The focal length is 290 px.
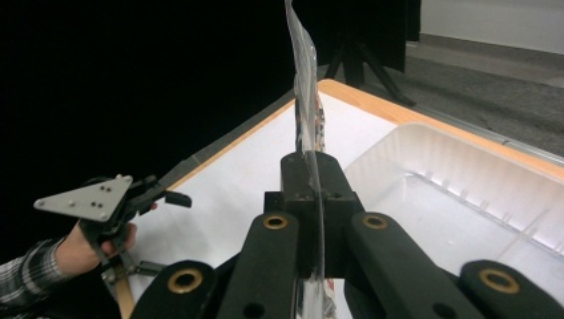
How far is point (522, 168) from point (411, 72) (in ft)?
4.89

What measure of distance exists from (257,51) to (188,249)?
1.17 metres

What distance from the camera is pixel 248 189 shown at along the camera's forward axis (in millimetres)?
506

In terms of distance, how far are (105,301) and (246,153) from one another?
38.9 cm

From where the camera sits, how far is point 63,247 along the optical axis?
39.3cm

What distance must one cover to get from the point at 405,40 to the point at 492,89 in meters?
0.47

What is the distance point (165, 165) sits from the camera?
1.43 m

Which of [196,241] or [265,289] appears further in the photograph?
[196,241]

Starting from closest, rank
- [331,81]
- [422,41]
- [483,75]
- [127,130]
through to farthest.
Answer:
[331,81]
[127,130]
[483,75]
[422,41]

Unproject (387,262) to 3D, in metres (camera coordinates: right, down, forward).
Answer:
(0.021, 0.020, 0.057)

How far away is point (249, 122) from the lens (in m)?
1.66

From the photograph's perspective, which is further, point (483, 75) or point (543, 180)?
point (483, 75)

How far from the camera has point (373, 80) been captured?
1.71 metres

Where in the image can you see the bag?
(306, 120)

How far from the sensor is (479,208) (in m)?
0.36

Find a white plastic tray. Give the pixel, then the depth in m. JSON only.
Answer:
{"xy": [466, 200], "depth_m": 0.376}

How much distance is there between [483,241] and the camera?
0.34 meters

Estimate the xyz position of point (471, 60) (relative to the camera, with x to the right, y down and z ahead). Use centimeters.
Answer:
(101.2, -52.6, 152.7)

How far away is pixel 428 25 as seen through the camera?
1703mm
